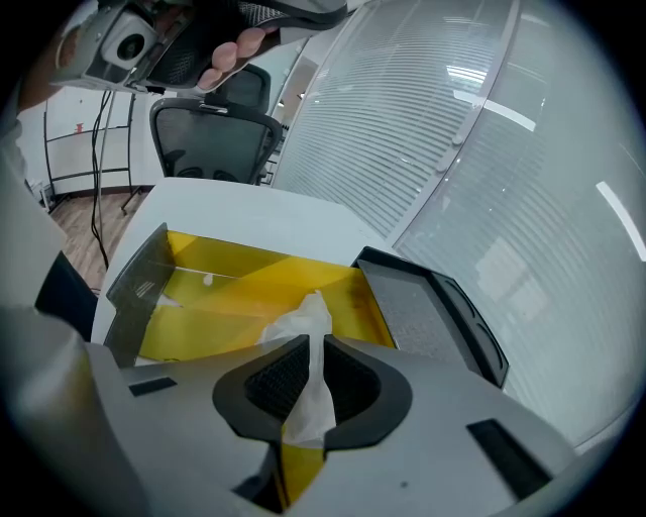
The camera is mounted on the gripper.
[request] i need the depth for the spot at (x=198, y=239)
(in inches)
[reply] 4.6 in from the camera.
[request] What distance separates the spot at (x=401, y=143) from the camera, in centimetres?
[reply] Maybe 41.1 cm.
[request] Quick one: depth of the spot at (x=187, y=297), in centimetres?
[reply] 11.5 cm, roughly.
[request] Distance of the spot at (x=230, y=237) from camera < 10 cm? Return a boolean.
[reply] false
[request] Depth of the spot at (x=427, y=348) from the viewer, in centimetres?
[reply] Estimated at 11.9 cm.
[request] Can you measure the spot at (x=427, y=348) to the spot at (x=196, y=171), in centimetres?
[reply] Roughly 81.8 cm.
